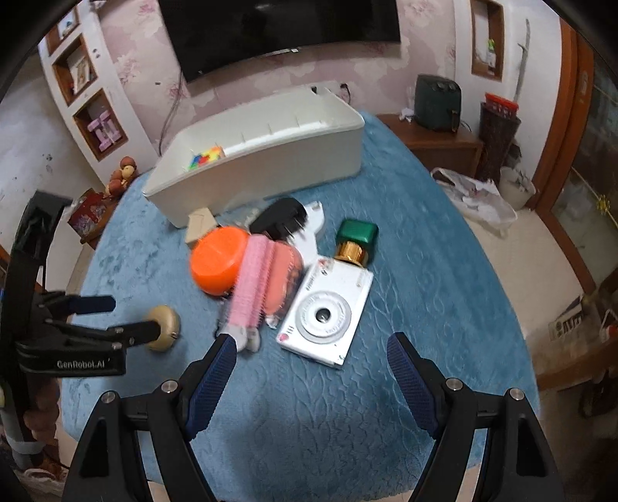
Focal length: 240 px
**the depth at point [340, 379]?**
The distance from the camera to point [340, 379] is 17.8 cm.

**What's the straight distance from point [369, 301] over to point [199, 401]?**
The estimated distance from point [199, 401] to point [369, 301] is 17.2 cm.

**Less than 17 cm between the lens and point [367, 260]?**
Nope

